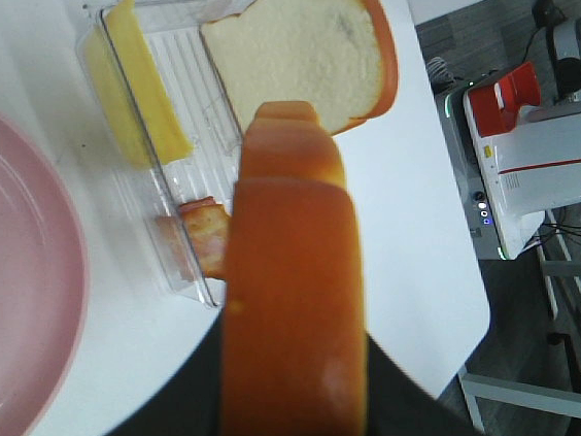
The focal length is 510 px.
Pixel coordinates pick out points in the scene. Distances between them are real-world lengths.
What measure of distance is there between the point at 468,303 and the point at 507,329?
1.86m

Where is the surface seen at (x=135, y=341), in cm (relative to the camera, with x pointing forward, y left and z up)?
(32.6, 9.9, -7.9)

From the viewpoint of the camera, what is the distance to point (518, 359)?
2348 mm

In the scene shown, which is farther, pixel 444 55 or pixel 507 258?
pixel 444 55

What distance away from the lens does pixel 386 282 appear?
1.697 ft

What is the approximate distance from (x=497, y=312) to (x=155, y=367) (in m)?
2.17

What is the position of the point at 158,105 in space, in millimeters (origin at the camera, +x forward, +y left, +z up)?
(268, 70, 60)

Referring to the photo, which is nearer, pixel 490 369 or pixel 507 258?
pixel 507 258

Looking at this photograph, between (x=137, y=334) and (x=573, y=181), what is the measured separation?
5.166ft

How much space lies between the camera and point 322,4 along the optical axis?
311 millimetres

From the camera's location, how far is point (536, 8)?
2820mm

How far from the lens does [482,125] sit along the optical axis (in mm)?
1675

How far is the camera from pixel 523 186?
1.67 meters

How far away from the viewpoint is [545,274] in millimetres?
2619

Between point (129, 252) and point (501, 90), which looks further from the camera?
point (501, 90)

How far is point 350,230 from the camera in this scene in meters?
0.07

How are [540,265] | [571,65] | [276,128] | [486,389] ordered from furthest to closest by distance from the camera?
[571,65] > [540,265] > [486,389] > [276,128]

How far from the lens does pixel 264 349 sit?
0.210 ft

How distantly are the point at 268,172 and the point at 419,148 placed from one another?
0.53 meters

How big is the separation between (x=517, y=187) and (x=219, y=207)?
161.3 cm

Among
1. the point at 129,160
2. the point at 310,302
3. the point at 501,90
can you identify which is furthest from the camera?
the point at 501,90

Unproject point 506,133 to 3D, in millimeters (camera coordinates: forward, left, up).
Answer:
(1649, -692, 272)

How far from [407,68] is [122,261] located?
15.57 inches
